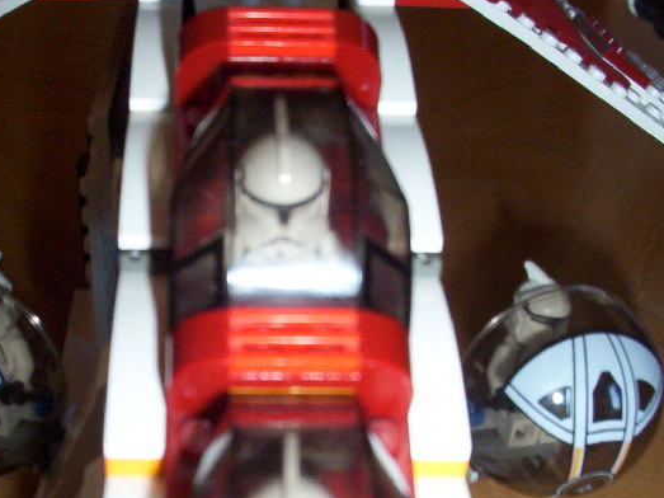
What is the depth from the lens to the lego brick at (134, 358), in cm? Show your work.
Edges: (134, 252), (133, 462)
Real size across the view ≈ 2.9 cm
Apparent size = sqrt((134 - 133)^2 + (462 - 252)^2) = 210 px
Focal length ≈ 1170 px
Distance from the camera = focal length * real size / apparent size = 1170 * 2.9 / 210 = 16.2 cm
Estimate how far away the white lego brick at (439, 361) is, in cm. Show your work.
Edges: (437, 259), (436, 462)
Real size across the view ≈ 2.9 cm
Apparent size = sqrt((437 - 436)^2 + (462 - 259)^2) = 203 px
Distance from the camera = focal length * real size / apparent size = 1170 * 2.9 / 203 = 16.7 cm
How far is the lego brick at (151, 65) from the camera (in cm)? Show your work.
Edges: (158, 6), (150, 111)
Real size across the view ≈ 1.9 cm
Apparent size = sqrt((158 - 150)^2 + (111 - 6)^2) = 105 px
Distance from the camera = focal length * real size / apparent size = 1170 * 1.9 / 105 = 21.2 cm
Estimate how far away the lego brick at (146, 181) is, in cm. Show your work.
Edges: (155, 112), (141, 250)
Real size across the view ≈ 2.2 cm
Apparent size = sqrt((155 - 141)^2 + (250 - 112)^2) = 139 px
Distance from the camera = focal length * real size / apparent size = 1170 * 2.2 / 139 = 18.5 cm
